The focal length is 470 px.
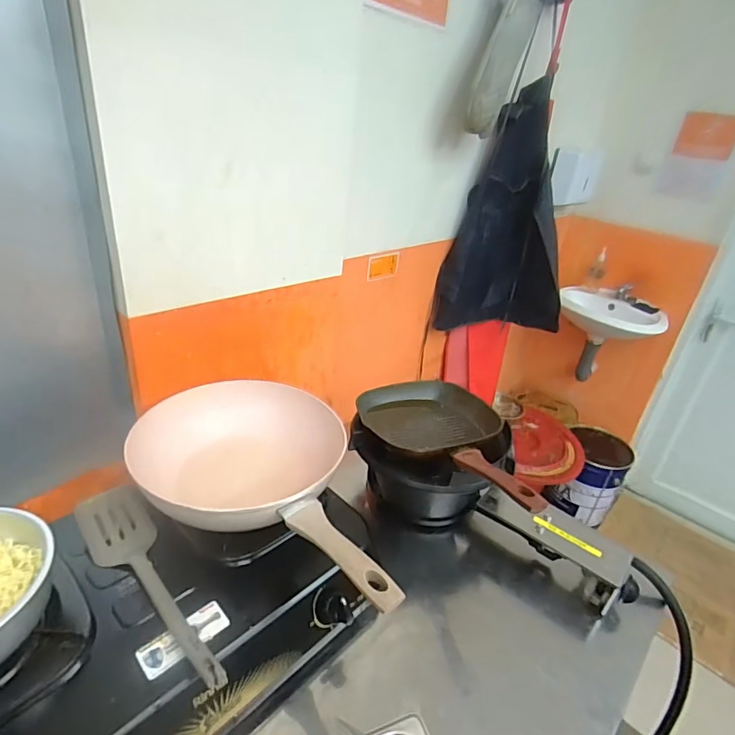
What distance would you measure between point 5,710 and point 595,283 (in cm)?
212.8

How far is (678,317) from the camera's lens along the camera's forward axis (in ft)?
5.874

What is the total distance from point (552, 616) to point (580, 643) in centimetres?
5.3

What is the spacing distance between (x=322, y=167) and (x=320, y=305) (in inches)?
10.73

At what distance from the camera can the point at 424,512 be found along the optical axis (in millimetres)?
898

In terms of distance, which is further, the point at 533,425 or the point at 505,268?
the point at 533,425

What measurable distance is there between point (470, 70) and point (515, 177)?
351 millimetres

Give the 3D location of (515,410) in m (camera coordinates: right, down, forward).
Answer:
(0.610, 0.177, 1.934)

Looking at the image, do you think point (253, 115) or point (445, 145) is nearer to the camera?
point (253, 115)

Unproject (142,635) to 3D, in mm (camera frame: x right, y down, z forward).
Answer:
(-261, 311, 544)

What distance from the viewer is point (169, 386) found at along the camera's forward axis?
80.1 centimetres

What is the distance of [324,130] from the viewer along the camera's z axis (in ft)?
2.652

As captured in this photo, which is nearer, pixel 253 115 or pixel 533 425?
pixel 253 115

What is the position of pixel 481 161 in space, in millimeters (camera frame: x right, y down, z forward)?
(316, -575, 1308)

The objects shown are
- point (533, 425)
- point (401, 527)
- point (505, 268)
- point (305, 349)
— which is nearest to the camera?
point (401, 527)

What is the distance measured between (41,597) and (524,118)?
1441 millimetres

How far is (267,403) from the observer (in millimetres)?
791

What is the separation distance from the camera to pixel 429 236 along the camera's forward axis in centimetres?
132.6

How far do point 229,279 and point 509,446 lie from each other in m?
0.587

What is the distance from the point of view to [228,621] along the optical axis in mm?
571

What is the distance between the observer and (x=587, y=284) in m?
2.014

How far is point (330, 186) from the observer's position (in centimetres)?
87.8

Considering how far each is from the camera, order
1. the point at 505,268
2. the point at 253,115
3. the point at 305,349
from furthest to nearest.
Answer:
1. the point at 505,268
2. the point at 305,349
3. the point at 253,115
